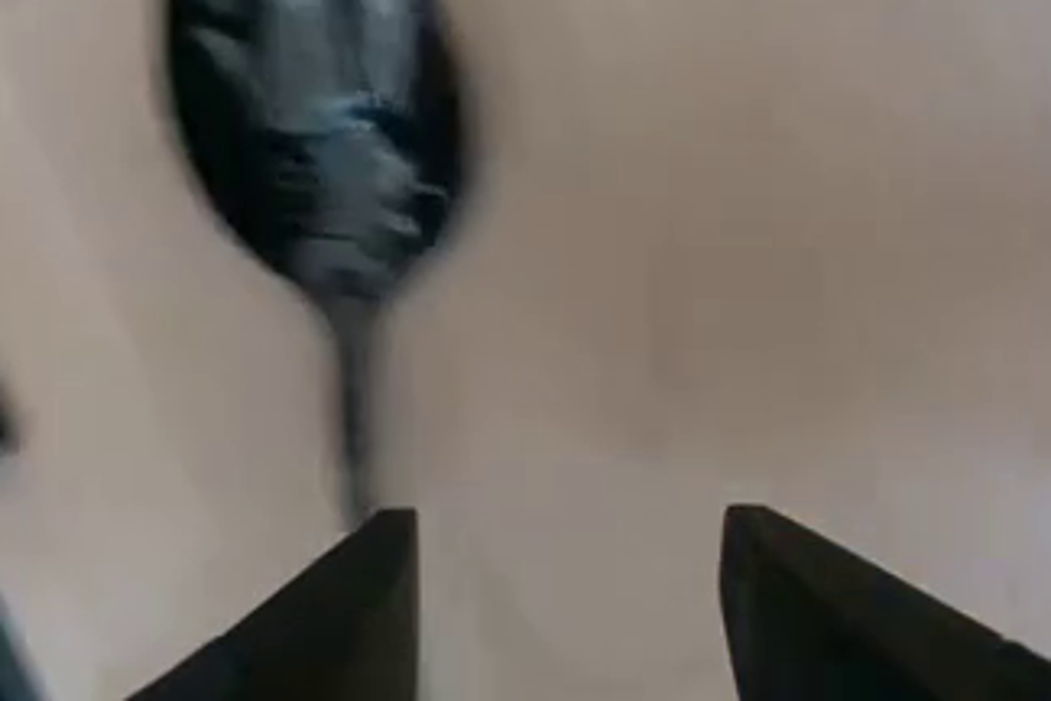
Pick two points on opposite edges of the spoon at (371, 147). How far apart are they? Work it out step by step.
Real size: about 3.4 cm
Edges: (221, 217), (462, 106)
Size in the image = sqrt((462 - 221)^2 + (217 - 106)^2) = 265 px
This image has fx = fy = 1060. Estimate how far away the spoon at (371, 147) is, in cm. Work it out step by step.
Depth = focal length * real size / size in the image = 1060 * 3.4 / 265 = 13.6 cm
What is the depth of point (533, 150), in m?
0.132
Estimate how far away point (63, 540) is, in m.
0.165
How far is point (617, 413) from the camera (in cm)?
13.7
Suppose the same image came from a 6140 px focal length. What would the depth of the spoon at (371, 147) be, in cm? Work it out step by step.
Depth = focal length * real size / size in the image = 6140 * 3.4 / 265 = 78.8 cm
